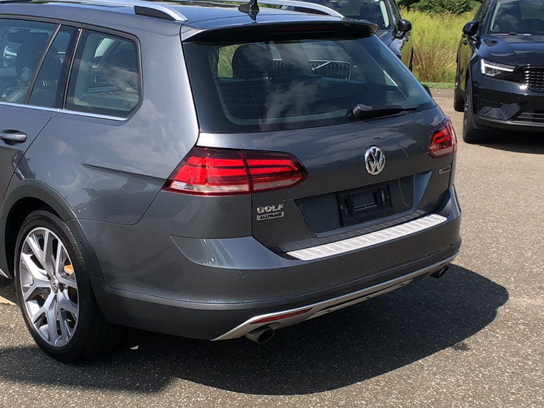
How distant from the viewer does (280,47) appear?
3.81 metres

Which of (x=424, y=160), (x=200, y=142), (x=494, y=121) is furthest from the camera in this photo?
(x=494, y=121)

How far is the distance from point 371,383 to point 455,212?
1009 millimetres

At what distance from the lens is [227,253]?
11.2 ft

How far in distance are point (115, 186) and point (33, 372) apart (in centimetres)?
102

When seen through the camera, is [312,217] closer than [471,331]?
Yes

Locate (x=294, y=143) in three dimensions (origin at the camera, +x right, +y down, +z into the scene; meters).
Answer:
(0.09, -0.25, 3.53)

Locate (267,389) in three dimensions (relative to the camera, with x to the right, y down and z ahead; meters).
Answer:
(-0.02, 0.84, 3.83)

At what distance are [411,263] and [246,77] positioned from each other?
1.18 meters

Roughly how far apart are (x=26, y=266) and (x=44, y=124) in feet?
2.34

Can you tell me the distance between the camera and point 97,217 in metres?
3.63

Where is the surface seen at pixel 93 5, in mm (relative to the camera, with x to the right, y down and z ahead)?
(-899, -999, 4244)

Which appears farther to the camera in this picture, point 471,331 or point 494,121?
point 494,121

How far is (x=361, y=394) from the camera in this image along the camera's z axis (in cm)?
379

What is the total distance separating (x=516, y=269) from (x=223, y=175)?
2937 mm

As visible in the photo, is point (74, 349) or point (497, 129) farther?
point (497, 129)

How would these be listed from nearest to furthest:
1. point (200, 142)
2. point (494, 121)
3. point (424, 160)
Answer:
1. point (200, 142)
2. point (424, 160)
3. point (494, 121)

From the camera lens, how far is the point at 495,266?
5.66 m

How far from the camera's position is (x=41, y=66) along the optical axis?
4193 mm

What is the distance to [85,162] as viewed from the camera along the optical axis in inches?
145

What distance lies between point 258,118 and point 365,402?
4.33ft

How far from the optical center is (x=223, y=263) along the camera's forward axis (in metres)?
3.40

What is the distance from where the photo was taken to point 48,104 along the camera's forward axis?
4.04 metres
